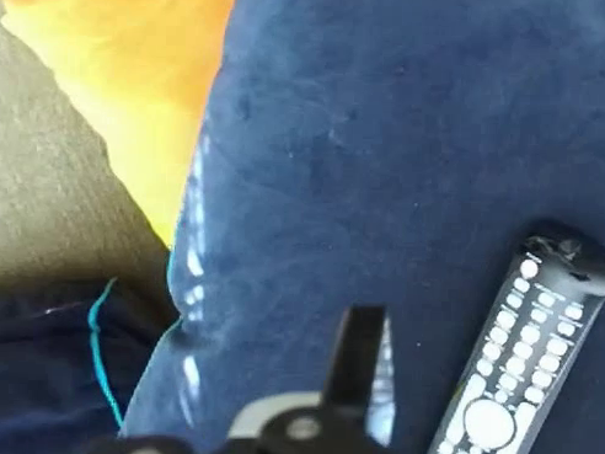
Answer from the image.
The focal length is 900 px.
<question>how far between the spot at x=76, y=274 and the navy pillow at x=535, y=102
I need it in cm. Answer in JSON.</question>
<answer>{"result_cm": 49.3}</answer>
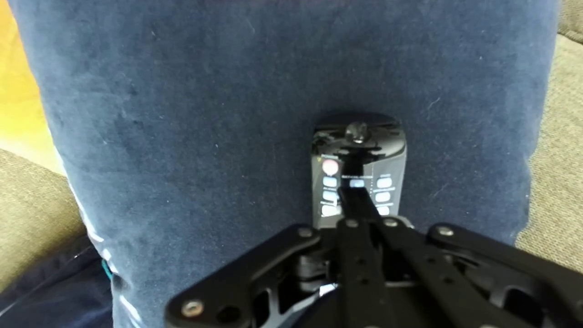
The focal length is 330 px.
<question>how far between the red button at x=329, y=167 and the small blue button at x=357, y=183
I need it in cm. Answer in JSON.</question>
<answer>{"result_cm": 1.7}</answer>
